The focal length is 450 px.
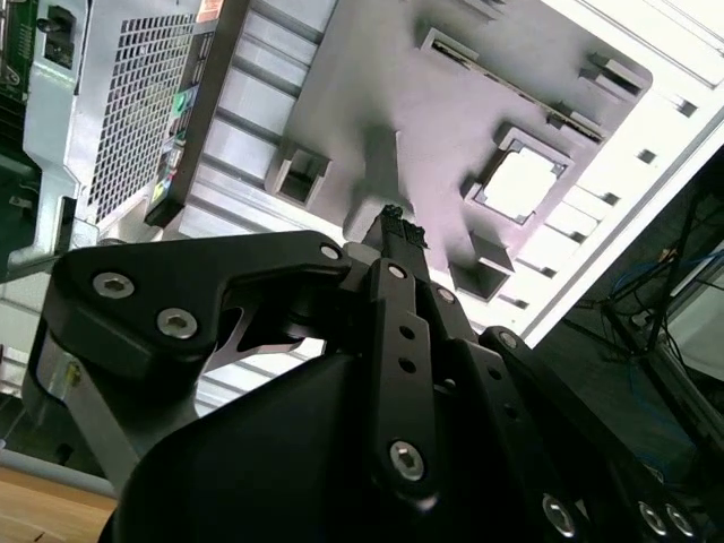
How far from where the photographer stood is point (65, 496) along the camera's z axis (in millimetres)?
810

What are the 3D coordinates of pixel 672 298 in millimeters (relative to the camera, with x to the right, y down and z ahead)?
(875, 81, 1243)

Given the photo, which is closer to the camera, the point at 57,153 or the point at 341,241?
the point at 57,153

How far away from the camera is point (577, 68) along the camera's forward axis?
1.003 ft

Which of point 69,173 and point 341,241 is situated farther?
point 341,241

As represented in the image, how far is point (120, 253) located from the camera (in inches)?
3.16

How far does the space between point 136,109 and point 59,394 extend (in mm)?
196

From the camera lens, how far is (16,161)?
341 mm

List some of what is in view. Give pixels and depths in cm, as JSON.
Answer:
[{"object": "fixture", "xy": [373, 92], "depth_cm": 32.0}]

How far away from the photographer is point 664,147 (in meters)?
0.338

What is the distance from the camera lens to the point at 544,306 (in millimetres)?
420

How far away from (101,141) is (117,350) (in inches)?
7.08

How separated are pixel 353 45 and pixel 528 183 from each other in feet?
0.527

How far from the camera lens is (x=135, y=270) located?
0.258 feet

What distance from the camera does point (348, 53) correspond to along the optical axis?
0.308 m

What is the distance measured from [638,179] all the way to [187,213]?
0.370 meters

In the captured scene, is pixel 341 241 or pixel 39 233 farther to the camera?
pixel 341 241

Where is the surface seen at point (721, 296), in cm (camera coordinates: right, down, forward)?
(99.4, 7.6, 122.0)
